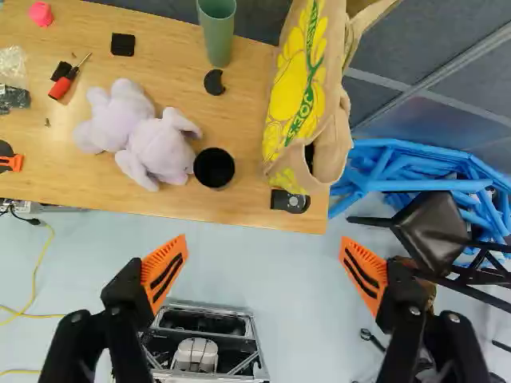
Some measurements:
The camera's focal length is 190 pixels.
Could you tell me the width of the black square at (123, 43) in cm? 6.7 centimeters wide.
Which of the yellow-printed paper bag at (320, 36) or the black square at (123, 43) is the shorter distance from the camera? the yellow-printed paper bag
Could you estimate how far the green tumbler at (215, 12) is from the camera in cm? Its depth is about 48.1 centimeters.
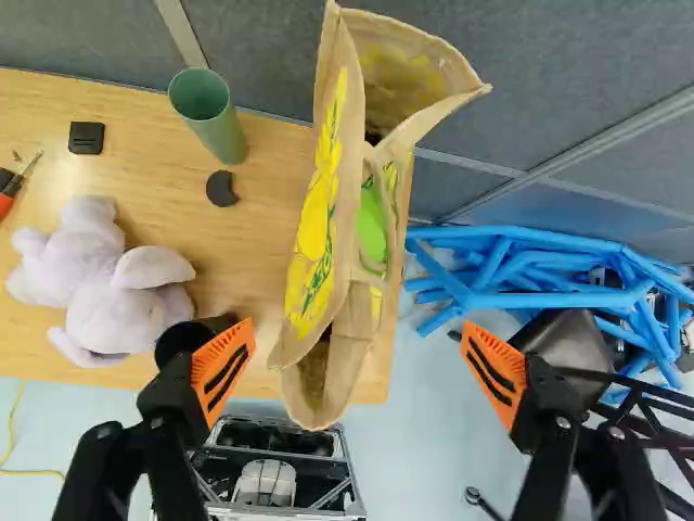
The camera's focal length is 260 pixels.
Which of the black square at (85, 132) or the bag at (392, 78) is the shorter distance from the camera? the bag
